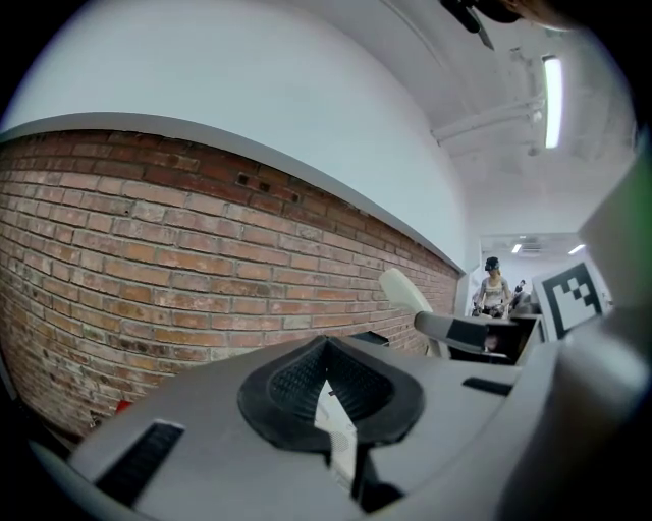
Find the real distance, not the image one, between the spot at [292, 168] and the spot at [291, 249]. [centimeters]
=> About 28 centimeters apart.
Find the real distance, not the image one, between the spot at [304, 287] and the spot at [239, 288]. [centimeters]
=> About 23 centimeters apart.
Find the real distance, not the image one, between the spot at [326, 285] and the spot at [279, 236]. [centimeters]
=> About 28 centimeters apart.
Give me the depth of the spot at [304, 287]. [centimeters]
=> Looks like 59 centimeters.
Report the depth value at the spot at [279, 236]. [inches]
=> About 21 inches.
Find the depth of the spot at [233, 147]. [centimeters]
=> It's 35 centimeters away.
